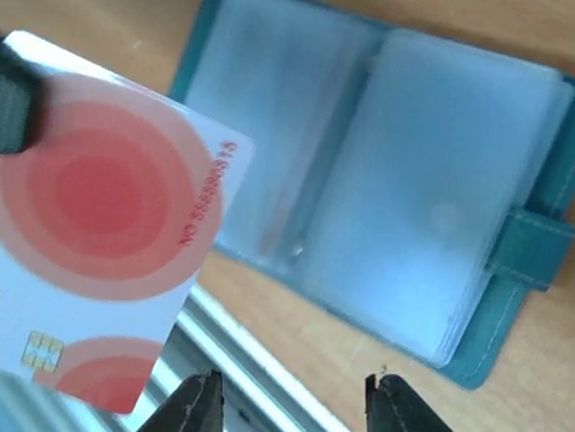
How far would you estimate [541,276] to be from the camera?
0.534 feet

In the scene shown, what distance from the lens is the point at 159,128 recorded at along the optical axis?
0.114 metres

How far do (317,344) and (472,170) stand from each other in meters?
0.087

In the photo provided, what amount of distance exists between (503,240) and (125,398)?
4.49 inches

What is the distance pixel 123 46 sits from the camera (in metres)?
0.254

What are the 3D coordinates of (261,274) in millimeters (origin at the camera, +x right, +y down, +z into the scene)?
(-10, 23, 220)

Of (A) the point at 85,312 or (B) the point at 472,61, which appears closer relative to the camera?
(A) the point at 85,312

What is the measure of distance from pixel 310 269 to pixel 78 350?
0.282 feet

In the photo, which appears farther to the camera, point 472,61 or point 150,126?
point 472,61

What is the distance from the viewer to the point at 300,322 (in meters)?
0.213

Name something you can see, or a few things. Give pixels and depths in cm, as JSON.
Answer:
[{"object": "slate-blue card holder", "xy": [394, 203], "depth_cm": 18.0}]

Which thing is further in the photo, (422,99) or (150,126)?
(422,99)

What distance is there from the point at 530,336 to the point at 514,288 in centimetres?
1.9

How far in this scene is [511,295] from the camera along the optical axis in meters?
0.170

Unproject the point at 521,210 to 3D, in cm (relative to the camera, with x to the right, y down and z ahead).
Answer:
(6.9, -0.2, 16.2)

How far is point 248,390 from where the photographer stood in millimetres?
236

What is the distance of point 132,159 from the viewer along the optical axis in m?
0.116

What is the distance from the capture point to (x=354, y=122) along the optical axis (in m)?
0.190
